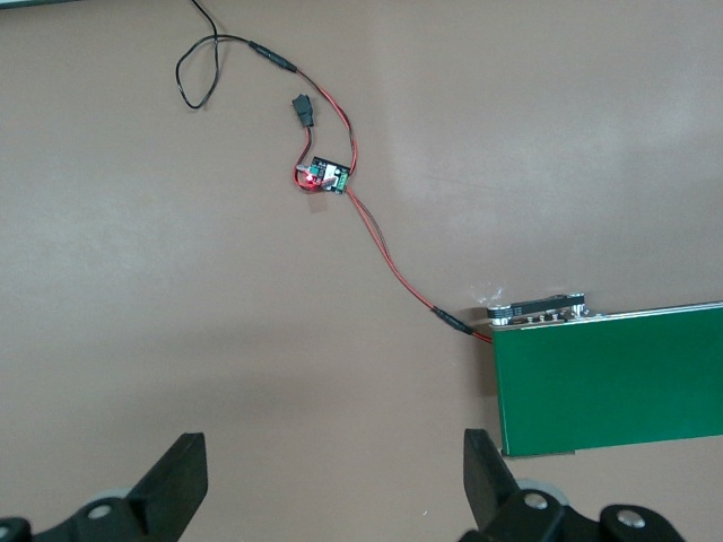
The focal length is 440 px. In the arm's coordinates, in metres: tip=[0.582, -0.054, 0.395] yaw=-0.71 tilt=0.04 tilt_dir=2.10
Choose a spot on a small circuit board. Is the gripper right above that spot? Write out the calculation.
Small circuit board: at (328, 174)
Spot straight below the gripper: (368, 300)
Offset right in the image ≈ -0.048 m
Offset up in the image ≈ 0.160 m
Image right, in the arm's axes = (cos(yaw), sin(yaw)) = (cos(-0.71), sin(-0.71)) = (0.758, -0.652)
Image up, in the arm's axes = (-sin(yaw), cos(yaw)) = (0.652, 0.758)
Move = offset right × image right + offset up × image up = -0.048 × (0.758, -0.652) + 0.160 × (0.652, 0.758) = (0.068, 0.153) m
Goal = tip + move = (0.582, -0.054) + (0.068, 0.153) = (0.650, 0.099) m
Distance to move = √(0.068² + 0.153²) = 0.167 m
Lined up (within 0.02 m)? 0.167 ≥ 0.02, so no
